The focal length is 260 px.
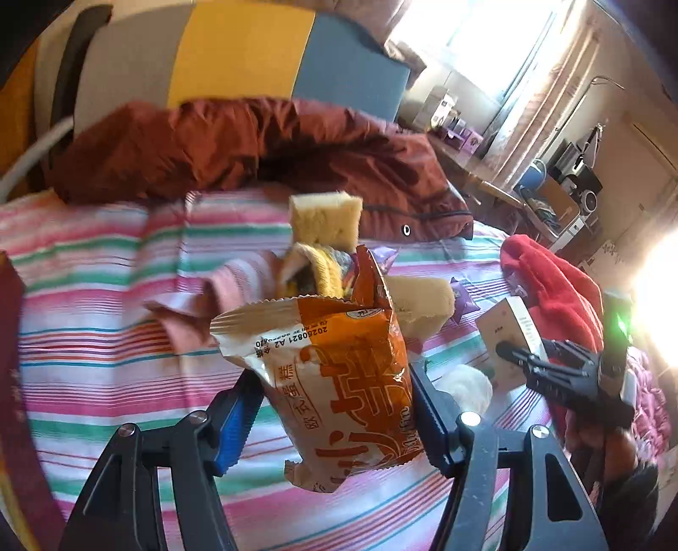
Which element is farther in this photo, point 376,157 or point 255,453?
point 376,157

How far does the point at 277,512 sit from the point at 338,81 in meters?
0.938

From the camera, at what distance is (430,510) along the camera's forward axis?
0.148 metres

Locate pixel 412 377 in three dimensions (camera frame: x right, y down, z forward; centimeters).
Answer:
(3.1, 3.2, 9.7)

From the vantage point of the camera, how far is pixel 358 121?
0.296 meters

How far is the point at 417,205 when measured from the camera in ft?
1.165

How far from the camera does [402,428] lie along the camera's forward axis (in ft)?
0.286

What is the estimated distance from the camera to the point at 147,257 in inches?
7.82

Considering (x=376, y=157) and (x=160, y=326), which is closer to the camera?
(x=160, y=326)

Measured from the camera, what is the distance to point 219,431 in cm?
6.7

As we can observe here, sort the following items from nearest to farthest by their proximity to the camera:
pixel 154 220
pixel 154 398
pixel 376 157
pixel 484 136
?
1. pixel 154 398
2. pixel 154 220
3. pixel 376 157
4. pixel 484 136

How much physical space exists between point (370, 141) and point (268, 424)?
0.342 m

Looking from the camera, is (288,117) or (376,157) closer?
(288,117)

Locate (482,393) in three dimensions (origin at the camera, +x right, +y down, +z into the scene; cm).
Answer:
(12.9, 8.4, 18.8)

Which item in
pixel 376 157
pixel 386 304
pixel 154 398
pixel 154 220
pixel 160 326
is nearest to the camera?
pixel 386 304

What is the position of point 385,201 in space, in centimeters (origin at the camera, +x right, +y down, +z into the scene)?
(6.8, -12.2, 31.8)

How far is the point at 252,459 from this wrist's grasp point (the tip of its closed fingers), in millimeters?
88

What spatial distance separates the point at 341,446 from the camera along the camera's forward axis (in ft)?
0.293

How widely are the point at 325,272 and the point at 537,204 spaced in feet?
5.748

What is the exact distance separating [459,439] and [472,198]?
43.15 inches

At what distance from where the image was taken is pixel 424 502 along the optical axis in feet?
0.499

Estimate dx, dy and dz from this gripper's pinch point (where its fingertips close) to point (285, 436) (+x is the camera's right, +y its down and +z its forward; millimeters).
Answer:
(-32, 61, 27)

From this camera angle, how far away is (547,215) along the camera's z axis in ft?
3.957

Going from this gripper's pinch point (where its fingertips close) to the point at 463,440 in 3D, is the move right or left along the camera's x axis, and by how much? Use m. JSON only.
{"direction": "right", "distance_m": 0.041}

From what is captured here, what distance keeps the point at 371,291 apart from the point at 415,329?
5.53 inches

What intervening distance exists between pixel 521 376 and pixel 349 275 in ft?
0.694

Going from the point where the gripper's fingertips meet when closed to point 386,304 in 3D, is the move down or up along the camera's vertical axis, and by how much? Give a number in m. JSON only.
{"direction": "up", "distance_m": 0.032}
